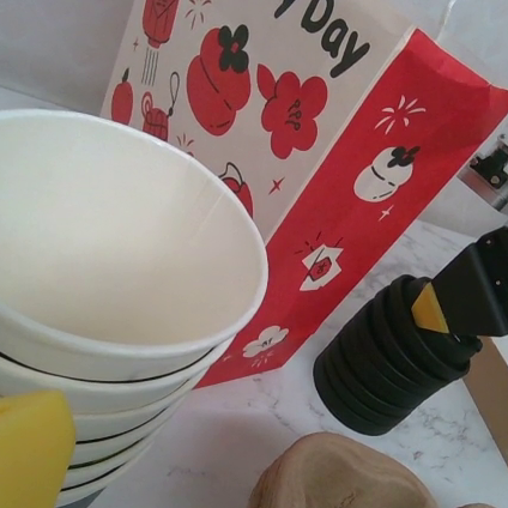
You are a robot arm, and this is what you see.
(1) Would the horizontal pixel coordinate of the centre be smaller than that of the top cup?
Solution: No
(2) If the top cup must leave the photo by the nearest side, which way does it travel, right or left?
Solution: Left
